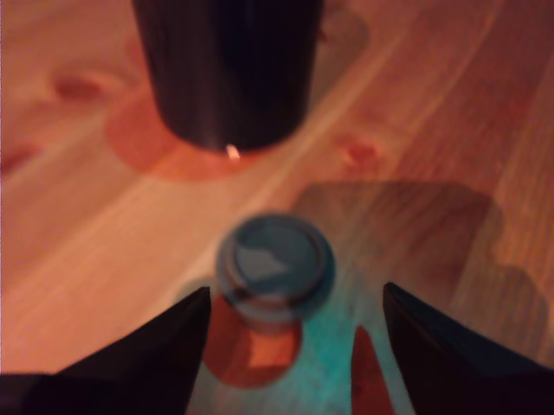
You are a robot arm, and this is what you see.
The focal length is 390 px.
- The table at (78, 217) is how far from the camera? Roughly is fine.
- Approx. 17 cm.
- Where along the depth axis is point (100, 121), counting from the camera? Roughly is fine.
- Approx. 20 cm.
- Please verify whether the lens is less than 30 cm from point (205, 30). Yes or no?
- Yes.
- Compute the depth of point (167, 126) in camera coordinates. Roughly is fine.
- Approx. 20 cm.
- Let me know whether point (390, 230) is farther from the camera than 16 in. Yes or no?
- No.
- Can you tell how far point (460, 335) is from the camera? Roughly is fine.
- Approx. 9 cm.
